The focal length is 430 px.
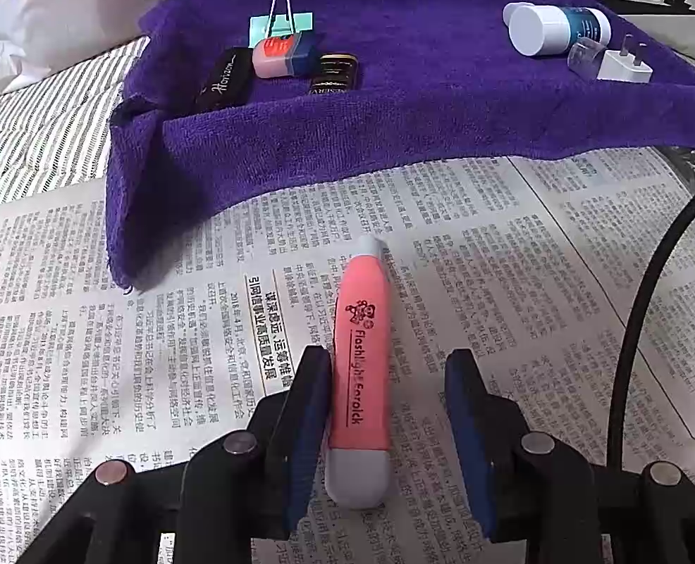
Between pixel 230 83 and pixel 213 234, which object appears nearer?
pixel 213 234

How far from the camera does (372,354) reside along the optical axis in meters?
0.118

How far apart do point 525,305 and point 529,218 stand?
44mm

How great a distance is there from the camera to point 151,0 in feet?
0.901

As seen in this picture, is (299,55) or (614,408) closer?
(614,408)

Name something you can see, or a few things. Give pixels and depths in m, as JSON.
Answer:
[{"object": "purple towel", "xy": [431, 102], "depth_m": 0.156}, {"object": "pink earpick", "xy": [361, 362], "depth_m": 0.116}, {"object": "newspaper", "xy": [536, 257], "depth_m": 0.151}]

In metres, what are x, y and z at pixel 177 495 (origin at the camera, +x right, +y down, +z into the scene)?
(-0.032, 0.040, 0.070)

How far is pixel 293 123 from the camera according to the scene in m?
0.152

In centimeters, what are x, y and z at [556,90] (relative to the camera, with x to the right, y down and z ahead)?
(9.0, -8.3, 15.9)

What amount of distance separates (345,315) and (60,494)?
0.109 m

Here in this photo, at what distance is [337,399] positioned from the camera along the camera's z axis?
0.110m

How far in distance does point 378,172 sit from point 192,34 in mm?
175

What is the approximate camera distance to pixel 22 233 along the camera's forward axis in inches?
6.39

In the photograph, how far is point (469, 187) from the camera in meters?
0.173

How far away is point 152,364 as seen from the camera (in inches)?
5.09

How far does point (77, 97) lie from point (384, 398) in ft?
0.954

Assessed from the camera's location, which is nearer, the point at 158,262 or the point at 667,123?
the point at 158,262

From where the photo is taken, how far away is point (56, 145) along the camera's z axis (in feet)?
0.689
